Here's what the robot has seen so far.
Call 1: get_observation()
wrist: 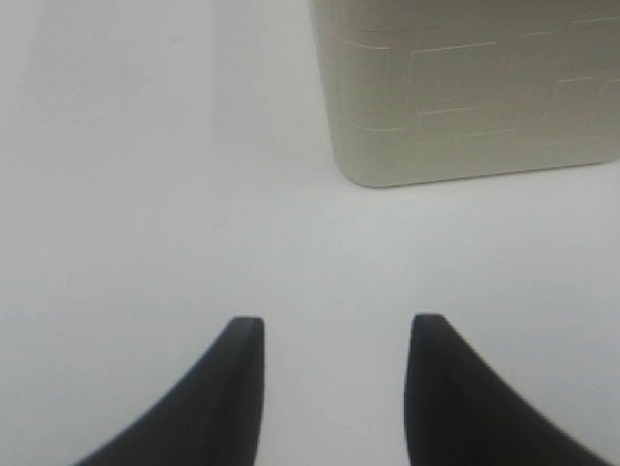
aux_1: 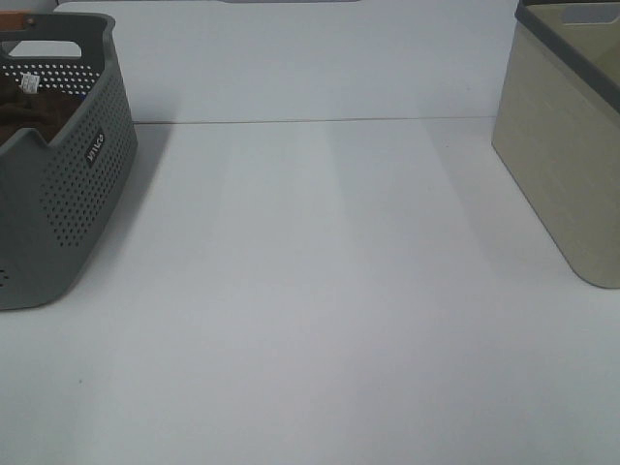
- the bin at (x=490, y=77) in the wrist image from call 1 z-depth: 352 mm
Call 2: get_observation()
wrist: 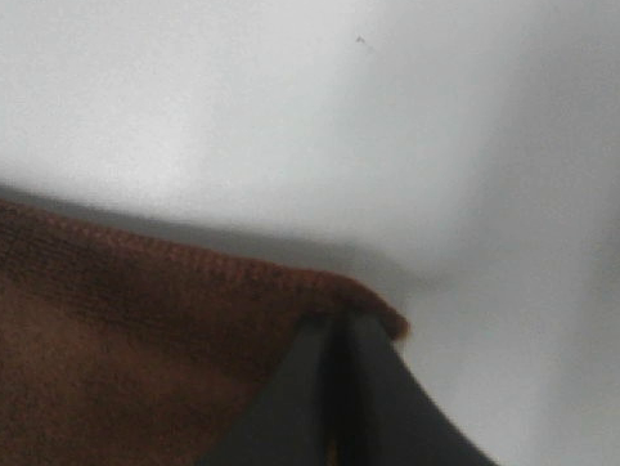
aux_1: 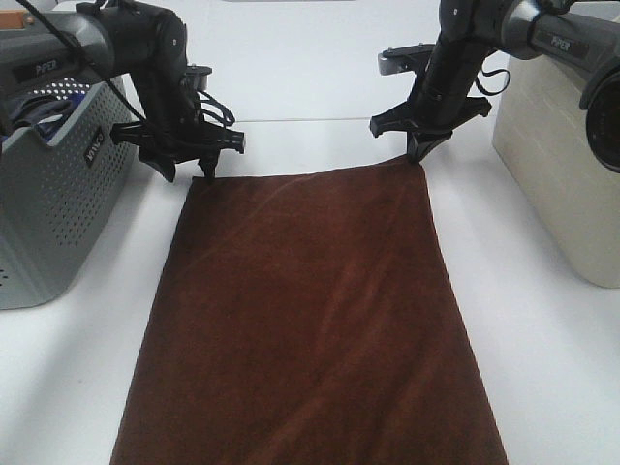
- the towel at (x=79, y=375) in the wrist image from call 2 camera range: 142 mm
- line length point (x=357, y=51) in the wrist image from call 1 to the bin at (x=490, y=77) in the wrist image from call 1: 78 mm
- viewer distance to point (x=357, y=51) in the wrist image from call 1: 334 mm
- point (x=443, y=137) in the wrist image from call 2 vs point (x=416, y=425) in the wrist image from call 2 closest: Point (x=416, y=425) in the wrist image from call 2
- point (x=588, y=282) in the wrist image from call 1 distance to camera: 394 mm
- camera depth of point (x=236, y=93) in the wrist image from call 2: 132 mm
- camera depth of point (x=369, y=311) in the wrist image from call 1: 392 mm
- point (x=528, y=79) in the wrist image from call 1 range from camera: 356 mm
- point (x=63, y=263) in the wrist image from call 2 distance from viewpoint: 139 mm
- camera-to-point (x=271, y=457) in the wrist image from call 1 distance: 347 mm
